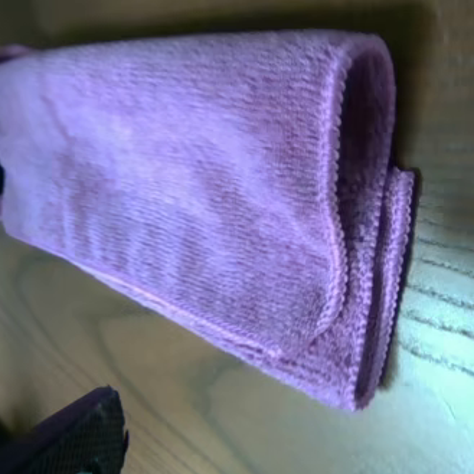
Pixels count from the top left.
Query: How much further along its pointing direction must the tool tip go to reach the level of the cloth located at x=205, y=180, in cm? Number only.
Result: 7.9
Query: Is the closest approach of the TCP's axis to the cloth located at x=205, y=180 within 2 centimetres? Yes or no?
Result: no
